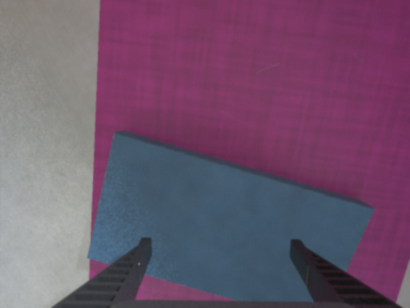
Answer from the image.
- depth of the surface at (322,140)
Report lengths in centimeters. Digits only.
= 19.4
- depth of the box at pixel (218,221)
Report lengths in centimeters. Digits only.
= 18.8
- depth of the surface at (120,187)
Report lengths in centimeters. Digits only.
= 18.6
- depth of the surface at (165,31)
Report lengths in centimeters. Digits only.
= 18.4
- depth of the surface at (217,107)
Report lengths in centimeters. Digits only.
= 19.3
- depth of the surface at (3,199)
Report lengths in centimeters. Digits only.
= 21.7
